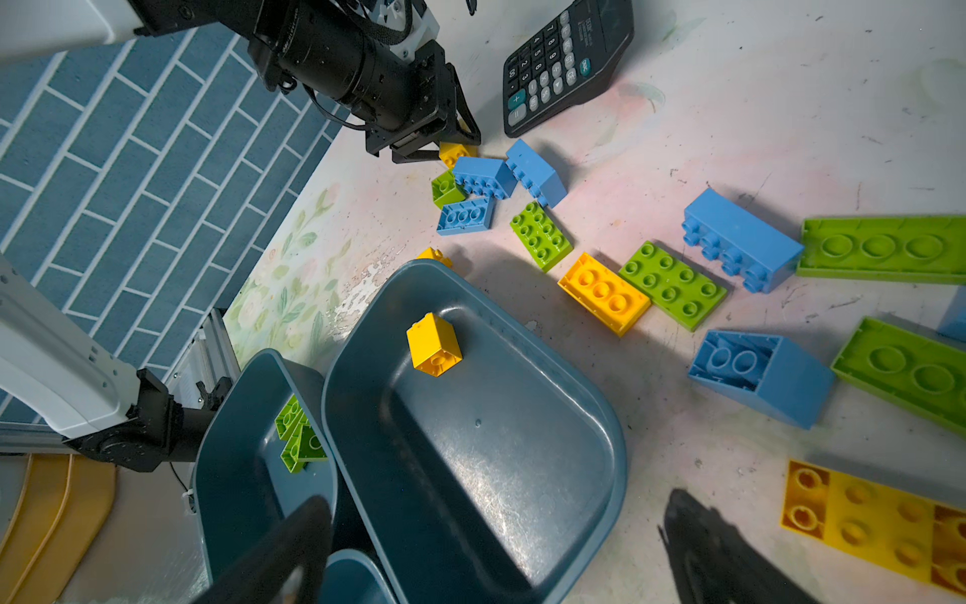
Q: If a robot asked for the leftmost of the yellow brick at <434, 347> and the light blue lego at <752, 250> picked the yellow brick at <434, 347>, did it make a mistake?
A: no
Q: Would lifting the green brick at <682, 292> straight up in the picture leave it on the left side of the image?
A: no
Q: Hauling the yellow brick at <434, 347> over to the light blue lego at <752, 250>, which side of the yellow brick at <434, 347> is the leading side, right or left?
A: right
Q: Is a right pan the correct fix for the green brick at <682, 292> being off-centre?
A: yes
